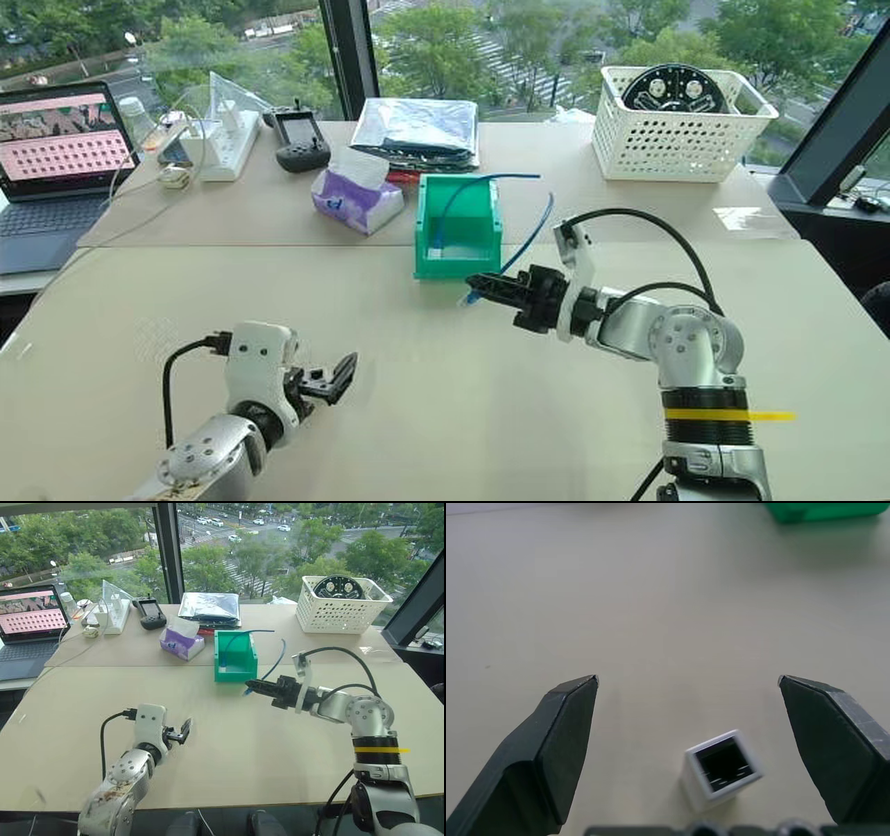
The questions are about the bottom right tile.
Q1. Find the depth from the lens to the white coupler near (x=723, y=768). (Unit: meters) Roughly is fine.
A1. The depth of the white coupler near (x=723, y=768) is 0.10 m.

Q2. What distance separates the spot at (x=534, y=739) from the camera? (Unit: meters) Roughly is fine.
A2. The spot at (x=534, y=739) has a depth from the camera of 0.06 m.

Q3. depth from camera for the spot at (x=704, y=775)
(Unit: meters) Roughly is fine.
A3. Measured from the camera, the spot at (x=704, y=775) is 0.10 m away.

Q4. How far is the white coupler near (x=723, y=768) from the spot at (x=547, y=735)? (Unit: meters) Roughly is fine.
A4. Between the white coupler near (x=723, y=768) and the spot at (x=547, y=735), the distance is 0.06 m.

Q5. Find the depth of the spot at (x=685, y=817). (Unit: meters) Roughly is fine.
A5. Along the camera's viewing axis, the spot at (x=685, y=817) is 0.11 m out.

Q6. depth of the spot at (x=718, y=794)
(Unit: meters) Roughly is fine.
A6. The range from the camera to the spot at (x=718, y=794) is 0.09 m.

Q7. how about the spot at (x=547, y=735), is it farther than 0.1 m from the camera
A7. nope

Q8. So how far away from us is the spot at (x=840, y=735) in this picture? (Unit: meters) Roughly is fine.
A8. In camera coordinates, the spot at (x=840, y=735) has a depth of 0.07 m.

